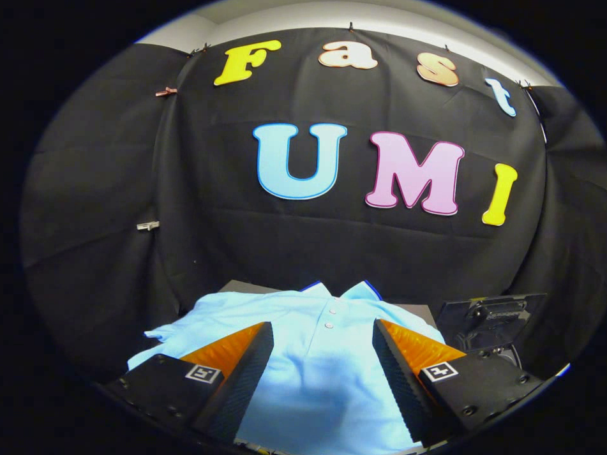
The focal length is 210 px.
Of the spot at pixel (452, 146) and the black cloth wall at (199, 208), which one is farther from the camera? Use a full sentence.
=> Of the black cloth wall at (199, 208) and the spot at pixel (452, 146), the one farther from the camera is the black cloth wall at (199, 208).
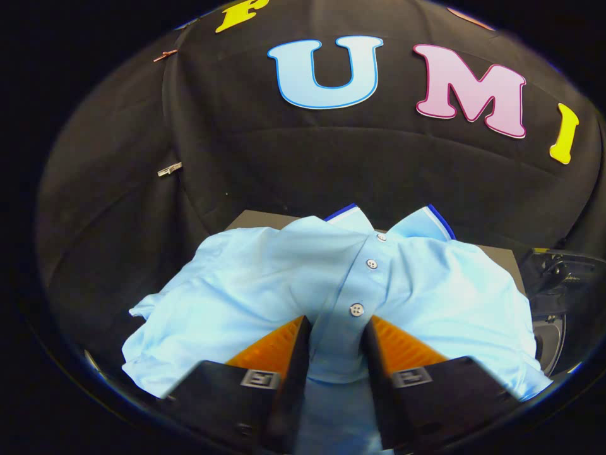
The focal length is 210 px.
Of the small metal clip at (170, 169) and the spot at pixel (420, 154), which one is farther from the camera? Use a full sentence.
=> Of the spot at pixel (420, 154) and the small metal clip at (170, 169), the one farther from the camera is the small metal clip at (170, 169).
